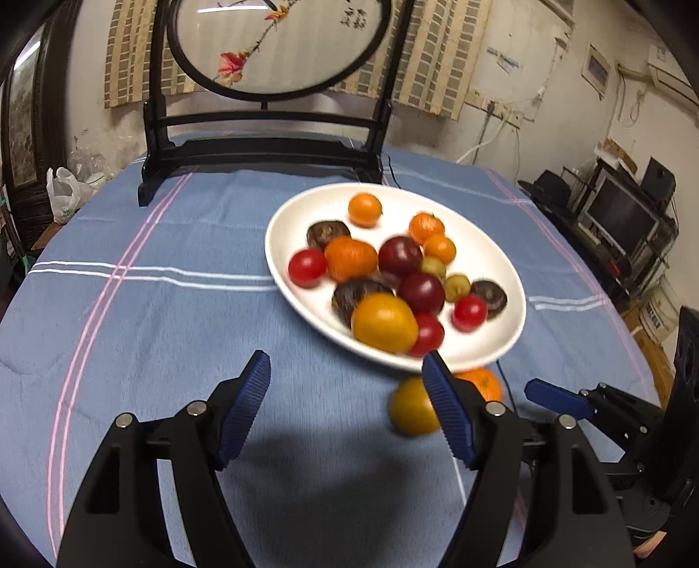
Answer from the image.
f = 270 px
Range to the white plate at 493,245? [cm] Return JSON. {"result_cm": 28.5}
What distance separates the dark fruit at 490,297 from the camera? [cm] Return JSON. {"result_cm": 22.4}
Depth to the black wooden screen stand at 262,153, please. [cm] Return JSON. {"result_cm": 34.9}
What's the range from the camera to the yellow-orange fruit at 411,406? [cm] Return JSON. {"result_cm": 14.1}
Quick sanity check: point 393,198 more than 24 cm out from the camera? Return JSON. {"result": true}
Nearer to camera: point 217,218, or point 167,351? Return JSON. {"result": "point 167,351"}
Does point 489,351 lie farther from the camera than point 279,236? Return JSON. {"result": false}
